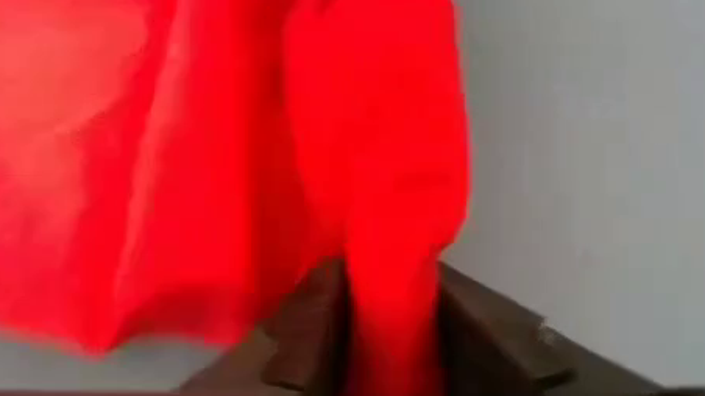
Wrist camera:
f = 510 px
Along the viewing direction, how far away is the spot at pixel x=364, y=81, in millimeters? 103 millimeters from the camera.
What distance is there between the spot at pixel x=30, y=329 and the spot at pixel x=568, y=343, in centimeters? That's roughly 10.8 centimeters.
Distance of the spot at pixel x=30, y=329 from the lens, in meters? The camera is 0.108 meters from the spot at pixel x=30, y=329.
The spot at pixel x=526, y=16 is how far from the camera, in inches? Maybe 6.0 inches.
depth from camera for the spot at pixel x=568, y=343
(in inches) It's 2.8 inches away.
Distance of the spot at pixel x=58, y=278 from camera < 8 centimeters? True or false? false
